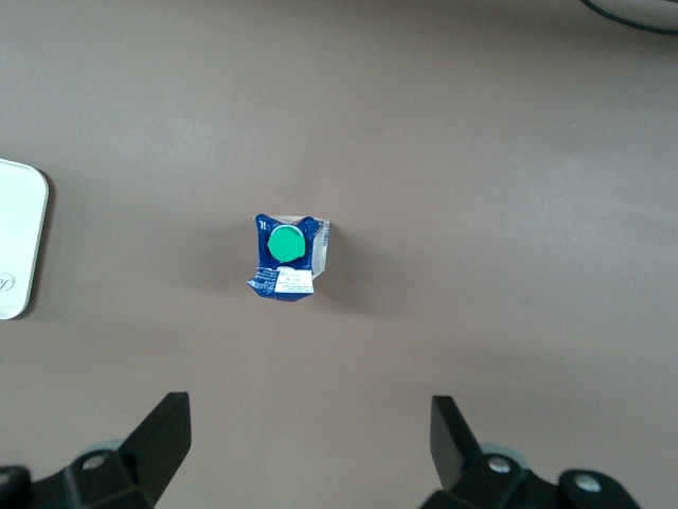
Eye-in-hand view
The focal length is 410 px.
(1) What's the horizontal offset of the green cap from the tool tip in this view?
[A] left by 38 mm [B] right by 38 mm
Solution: A
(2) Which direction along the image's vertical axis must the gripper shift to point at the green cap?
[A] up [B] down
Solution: A
